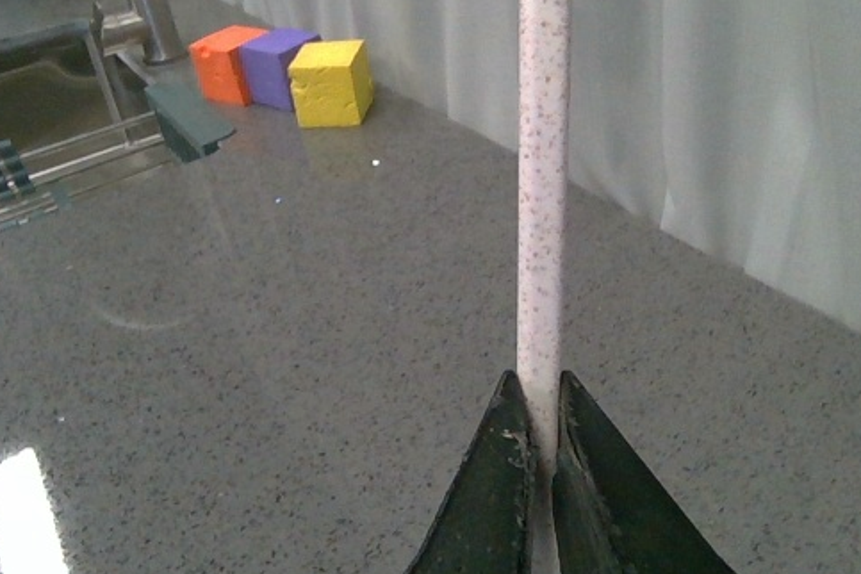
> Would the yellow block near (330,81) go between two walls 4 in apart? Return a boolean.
true
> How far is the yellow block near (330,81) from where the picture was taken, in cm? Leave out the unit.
63.3
